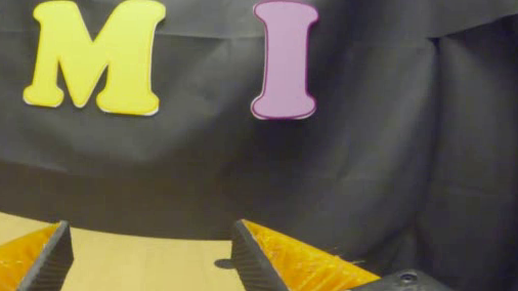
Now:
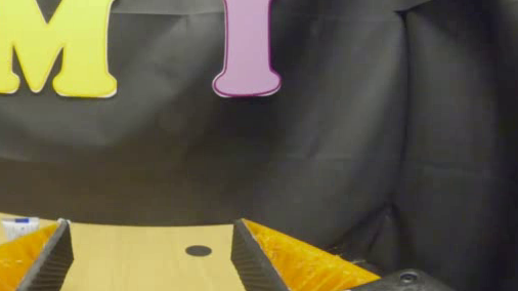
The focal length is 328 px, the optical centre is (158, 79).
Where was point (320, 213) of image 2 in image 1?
[347, 231]
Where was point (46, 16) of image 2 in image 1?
[92, 34]
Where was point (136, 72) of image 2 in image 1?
[178, 92]
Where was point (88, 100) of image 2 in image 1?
[130, 117]
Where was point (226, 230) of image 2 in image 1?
hidden
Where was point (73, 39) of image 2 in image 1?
[117, 57]
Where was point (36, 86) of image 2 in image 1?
[80, 101]
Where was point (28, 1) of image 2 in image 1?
[74, 18]
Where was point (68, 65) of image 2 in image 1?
[112, 82]
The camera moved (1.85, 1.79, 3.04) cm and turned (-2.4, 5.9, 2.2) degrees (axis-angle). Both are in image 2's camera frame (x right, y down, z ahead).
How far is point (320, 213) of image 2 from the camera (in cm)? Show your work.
In image 1: (347, 231)
Lens distortion: too large to triangulate
Estimated depth ≈ 67.1 cm
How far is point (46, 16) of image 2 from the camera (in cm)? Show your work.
In image 1: (92, 34)
Lens distortion: too large to triangulate
Estimated depth ≈ 75.3 cm
